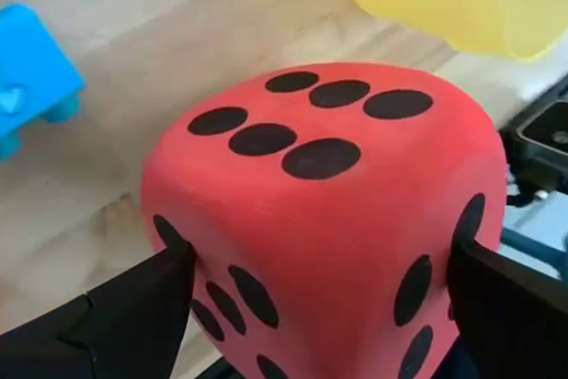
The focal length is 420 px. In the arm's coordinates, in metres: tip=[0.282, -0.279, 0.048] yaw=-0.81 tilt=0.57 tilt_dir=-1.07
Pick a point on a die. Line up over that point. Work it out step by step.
Die: at (330, 205)
Going straight down, the gripper lands at: (318, 256)
Gap right in the picture ≈ -0.010 m (measured in the arm's xy plane; from this camera angle, the point appears right of the landing spot)
Gap up in the picture ≈ 0.027 m
Picture right, in the arm's axes = (cos(yaw), sin(yaw)) = (cos(-0.81), sin(-0.81)) = (0.689, -0.724)
Picture up, in the arm's axes = (-sin(yaw), cos(yaw)) = (0.724, 0.689)
Move = gap right · picture right + gap up · picture up = -0.010 · (0.689, -0.724) + 0.027 · (0.724, 0.689) = (0.013, 0.026) m
Target = tip + move = (0.282, -0.279) + (0.013, 0.026) = (0.295, -0.253) m
Distance to move = √(0.013² + 0.026²) = 0.029 m
Already lined up (within 0.02 m)? 0.029 ≥ 0.02, so no
